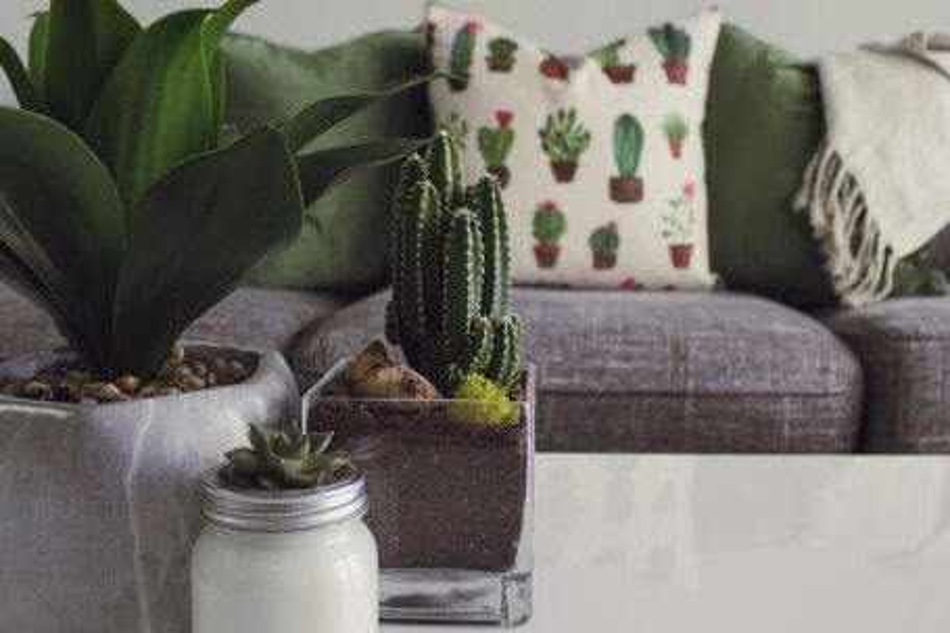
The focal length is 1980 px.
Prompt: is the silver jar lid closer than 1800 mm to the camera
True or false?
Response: True

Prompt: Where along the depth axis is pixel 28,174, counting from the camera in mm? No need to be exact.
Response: 945 mm

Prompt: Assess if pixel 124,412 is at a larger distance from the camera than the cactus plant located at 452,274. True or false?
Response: False

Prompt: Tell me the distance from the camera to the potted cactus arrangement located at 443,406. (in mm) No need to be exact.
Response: 1051 mm

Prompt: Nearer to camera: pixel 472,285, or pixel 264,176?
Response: Pixel 264,176

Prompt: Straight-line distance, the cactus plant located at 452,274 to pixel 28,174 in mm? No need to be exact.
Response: 261 mm

